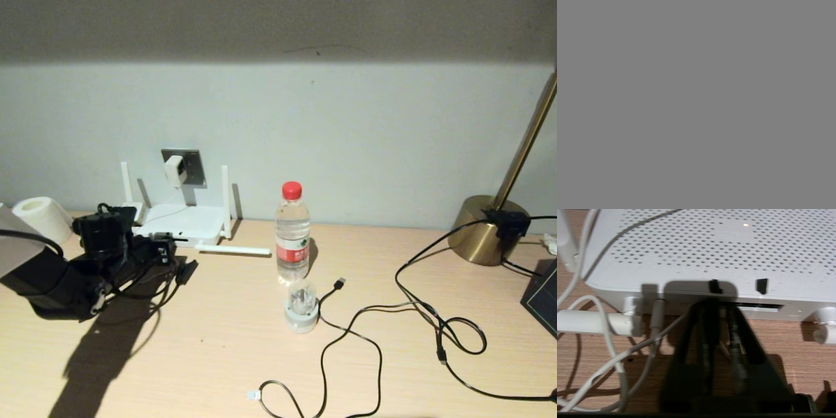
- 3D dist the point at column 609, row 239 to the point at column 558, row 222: 2.8 cm
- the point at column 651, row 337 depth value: 11.5 cm
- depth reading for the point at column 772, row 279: 12.2 cm
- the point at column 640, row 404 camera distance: 12.2 cm
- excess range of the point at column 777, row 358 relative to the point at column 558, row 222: 2.6 cm
